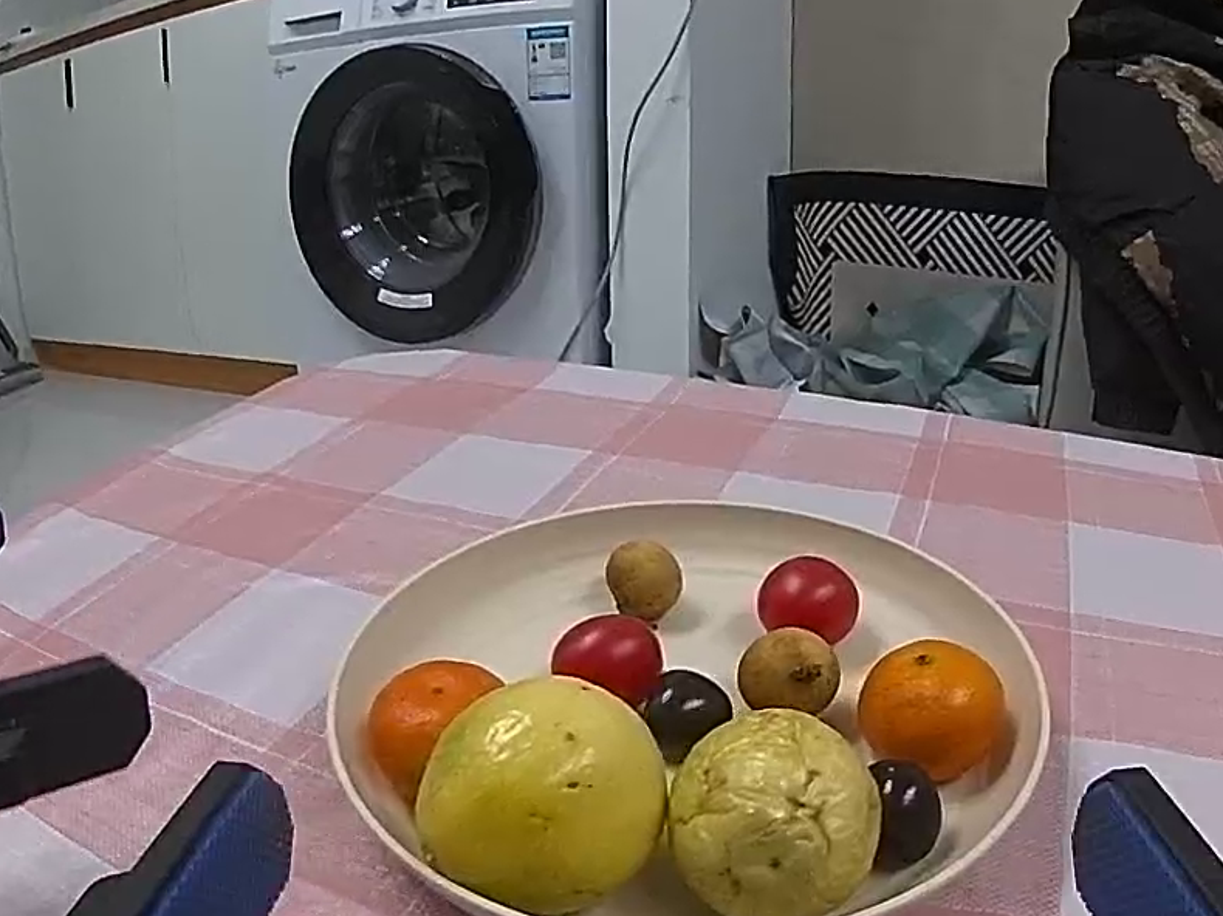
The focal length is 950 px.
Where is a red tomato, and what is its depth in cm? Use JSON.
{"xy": [813, 596], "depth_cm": 29.2}
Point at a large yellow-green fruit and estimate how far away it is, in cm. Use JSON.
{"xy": [539, 805], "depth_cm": 18.0}
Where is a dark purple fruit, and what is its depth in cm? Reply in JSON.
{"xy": [909, 799], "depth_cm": 21.4}
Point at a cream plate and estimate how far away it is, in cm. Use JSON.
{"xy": [496, 604], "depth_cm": 31.6}
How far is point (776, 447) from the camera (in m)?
0.46
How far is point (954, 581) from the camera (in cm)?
29.7
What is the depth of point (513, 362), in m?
0.59
